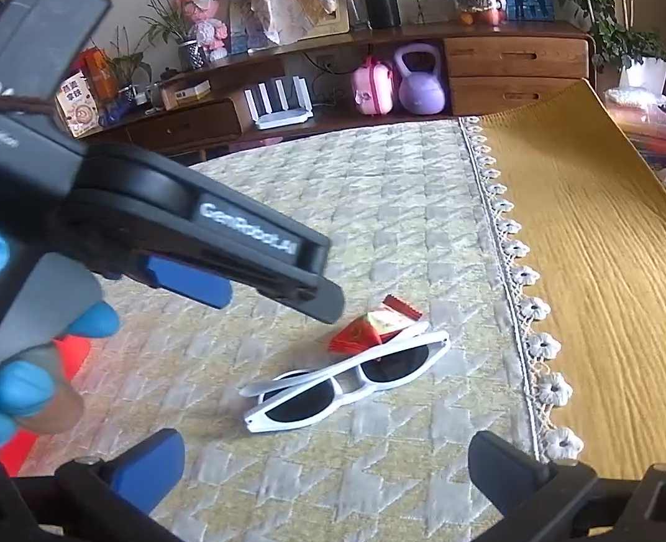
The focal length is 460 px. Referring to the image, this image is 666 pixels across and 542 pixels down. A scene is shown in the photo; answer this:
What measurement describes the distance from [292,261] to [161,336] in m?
0.242

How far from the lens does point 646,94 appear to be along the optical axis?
455 mm

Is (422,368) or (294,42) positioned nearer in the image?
(422,368)

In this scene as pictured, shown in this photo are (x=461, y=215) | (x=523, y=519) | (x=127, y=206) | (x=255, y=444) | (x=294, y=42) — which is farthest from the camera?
(x=294, y=42)

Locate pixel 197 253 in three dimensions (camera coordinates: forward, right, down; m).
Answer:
(0.141, -0.042, -0.006)

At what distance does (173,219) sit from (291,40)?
1907 millimetres

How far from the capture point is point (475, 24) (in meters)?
1.480

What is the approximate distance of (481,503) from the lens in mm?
190

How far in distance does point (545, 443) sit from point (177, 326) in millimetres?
277

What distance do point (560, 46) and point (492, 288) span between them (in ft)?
4.624

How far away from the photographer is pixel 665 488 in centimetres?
6.9

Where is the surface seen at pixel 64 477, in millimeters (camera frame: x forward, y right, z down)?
(74, -54, 39)

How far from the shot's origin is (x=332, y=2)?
5.257ft

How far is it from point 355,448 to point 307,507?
4.1 cm

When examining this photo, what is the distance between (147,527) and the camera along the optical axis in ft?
0.199

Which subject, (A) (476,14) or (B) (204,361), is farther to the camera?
(A) (476,14)

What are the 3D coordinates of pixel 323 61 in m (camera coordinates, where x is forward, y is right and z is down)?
(1.917, -0.041, -0.932)

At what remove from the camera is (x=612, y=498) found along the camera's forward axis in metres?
0.072

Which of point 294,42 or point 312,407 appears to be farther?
point 294,42

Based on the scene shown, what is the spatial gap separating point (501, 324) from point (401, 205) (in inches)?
7.31

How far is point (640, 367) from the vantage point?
0.754 ft

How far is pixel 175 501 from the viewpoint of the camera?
0.725 feet

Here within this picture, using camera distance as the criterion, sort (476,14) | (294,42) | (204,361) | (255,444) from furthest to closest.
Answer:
(294,42)
(476,14)
(204,361)
(255,444)
